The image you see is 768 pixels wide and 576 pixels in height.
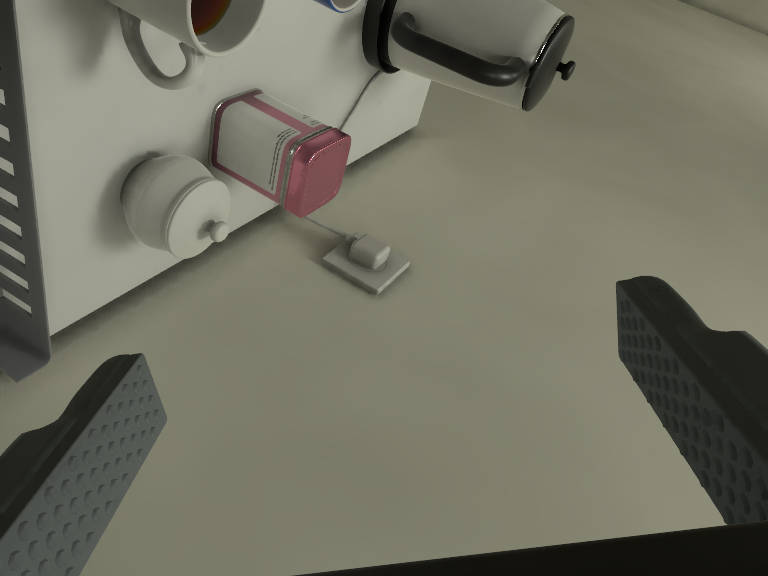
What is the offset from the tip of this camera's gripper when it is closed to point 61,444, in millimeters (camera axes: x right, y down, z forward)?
(-60, 14, -32)

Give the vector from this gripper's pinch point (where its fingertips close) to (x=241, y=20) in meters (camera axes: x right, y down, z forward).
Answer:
(-0.100, -0.206, 0.301)

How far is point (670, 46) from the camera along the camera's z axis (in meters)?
2.174

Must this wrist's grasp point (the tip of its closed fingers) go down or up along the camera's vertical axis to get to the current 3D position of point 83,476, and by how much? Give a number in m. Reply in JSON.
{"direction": "down", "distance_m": 0.020}

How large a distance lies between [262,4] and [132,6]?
0.283ft

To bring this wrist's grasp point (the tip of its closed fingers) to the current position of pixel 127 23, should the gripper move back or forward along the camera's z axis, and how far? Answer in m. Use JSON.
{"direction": "forward", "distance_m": 0.294}

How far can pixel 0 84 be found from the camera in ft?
1.177

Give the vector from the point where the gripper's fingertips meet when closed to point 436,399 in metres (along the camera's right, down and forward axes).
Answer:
(0.056, 0.100, 0.507)

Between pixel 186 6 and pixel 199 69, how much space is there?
0.181 ft

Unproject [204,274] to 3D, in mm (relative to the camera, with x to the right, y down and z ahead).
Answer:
(-201, -15, 714)

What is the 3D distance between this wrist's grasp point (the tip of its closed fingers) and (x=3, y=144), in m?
0.342

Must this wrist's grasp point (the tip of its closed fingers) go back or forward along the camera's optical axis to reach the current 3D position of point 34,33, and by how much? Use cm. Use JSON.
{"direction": "forward", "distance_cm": 26.3}

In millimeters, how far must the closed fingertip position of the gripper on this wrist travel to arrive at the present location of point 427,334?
584

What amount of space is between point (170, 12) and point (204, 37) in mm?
49

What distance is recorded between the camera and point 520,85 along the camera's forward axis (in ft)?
2.444

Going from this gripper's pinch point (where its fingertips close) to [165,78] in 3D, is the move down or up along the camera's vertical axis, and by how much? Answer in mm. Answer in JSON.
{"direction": "up", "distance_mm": 162}

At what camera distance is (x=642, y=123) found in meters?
1.489

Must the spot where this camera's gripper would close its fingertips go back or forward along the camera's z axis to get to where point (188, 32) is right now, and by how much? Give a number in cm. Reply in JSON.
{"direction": "forward", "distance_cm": 24.8}

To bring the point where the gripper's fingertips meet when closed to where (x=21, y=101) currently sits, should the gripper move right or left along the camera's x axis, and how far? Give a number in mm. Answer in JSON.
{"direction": "left", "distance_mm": 203}

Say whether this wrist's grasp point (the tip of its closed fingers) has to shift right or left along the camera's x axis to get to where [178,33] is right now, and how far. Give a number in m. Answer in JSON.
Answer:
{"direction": "left", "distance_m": 0.131}
